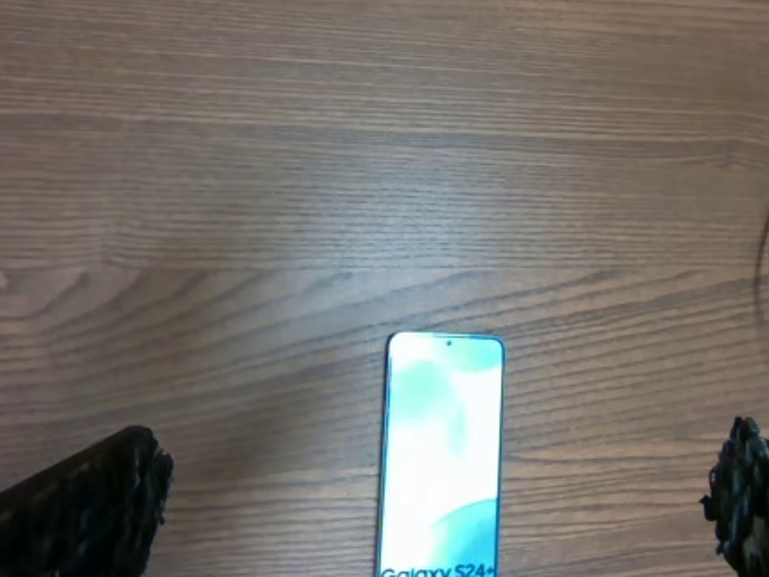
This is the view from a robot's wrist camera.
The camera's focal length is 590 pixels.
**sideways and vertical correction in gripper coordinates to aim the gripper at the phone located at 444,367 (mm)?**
left by 2 mm, down by 152 mm

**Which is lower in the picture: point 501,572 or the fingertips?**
point 501,572

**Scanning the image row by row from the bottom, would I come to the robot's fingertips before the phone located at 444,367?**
yes

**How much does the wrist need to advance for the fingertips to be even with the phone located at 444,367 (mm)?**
227 mm

